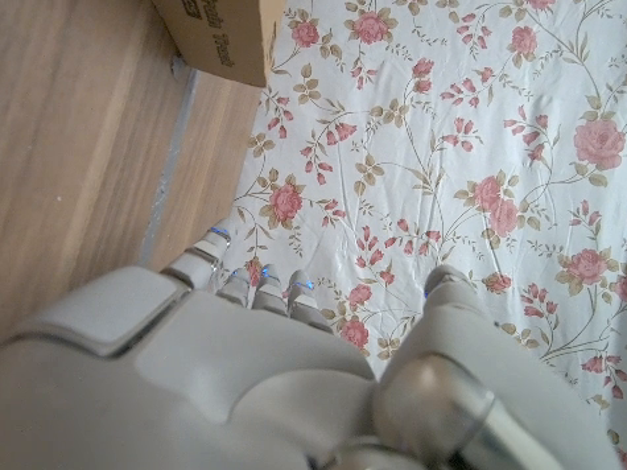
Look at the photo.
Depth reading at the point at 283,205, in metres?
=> 0.517 meters
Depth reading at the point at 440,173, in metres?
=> 0.549 meters
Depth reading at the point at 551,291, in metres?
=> 0.550 meters
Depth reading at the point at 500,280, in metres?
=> 0.546 meters
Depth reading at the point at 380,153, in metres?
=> 0.542 meters
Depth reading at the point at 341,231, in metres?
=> 0.525 meters
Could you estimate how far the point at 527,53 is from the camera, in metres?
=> 0.578 meters
